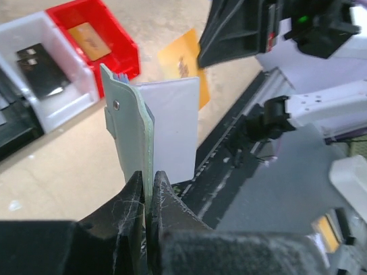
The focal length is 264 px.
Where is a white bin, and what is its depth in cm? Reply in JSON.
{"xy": [65, 97], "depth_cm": 51.7}
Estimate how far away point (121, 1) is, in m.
0.658
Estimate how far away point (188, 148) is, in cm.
21.0
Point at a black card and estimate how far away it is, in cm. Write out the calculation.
Location: (37, 70)
Endpoints: (26, 49), (56, 94)
Span in the image = sqrt((56 - 26)^2 + (94 - 49)^2) = 54 px
Physical span: about 10.7 cm
Depth = focal length * physical span / span in the image = 264 * 10.7 / 54 = 52.3 cm
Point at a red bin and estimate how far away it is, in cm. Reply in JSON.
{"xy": [123, 36], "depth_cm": 54.9}
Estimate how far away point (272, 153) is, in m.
0.743
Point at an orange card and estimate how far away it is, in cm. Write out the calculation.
Location: (90, 39)
Endpoints: (77, 25), (102, 57)
Span in the image = sqrt((102 - 77)^2 + (57 - 25)^2) = 41 px
Physical span: about 8.8 cm
Depth = focal length * physical span / span in the image = 264 * 8.8 / 41 = 56.7 cm
